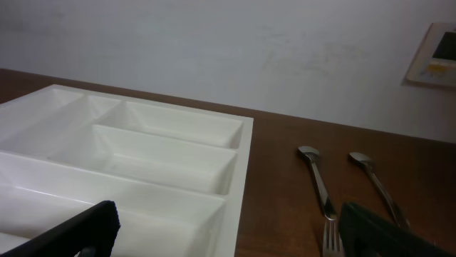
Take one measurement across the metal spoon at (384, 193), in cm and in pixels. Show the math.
Physical size ≈ 16.8 cm
Endpoints: (356, 152), (409, 228)
Apparent size = sqrt((409 - 356)^2 + (228 - 152)^2) = 93 px
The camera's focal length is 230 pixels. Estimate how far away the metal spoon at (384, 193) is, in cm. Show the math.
Distance from the camera = focal length * physical size / apparent size = 230 * 16.8 / 93 = 41.5 cm
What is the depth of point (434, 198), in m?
0.391
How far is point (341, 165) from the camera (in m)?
0.445
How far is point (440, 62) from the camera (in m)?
0.510
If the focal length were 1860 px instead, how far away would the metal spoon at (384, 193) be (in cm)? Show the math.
Distance from the camera = focal length * physical size / apparent size = 1860 * 16.8 / 93 = 336.0 cm
